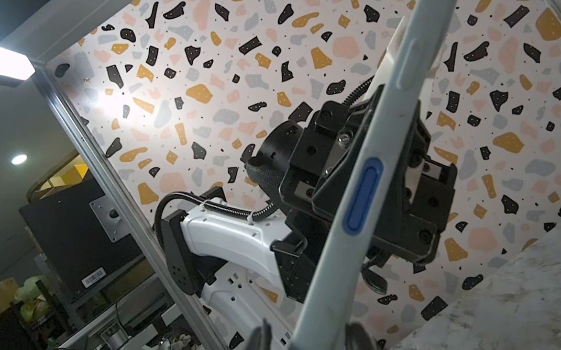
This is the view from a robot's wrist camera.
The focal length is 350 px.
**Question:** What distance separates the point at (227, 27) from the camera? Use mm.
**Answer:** 826

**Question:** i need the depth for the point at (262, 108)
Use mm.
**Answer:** 820

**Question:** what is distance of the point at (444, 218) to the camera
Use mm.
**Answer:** 202

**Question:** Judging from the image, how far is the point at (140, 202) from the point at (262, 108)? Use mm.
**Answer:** 349

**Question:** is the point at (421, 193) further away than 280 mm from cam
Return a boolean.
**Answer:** False

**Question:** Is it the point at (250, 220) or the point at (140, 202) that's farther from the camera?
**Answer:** point at (140, 202)

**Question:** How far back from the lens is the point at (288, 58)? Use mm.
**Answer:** 808

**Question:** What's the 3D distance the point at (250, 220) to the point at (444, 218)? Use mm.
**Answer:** 248

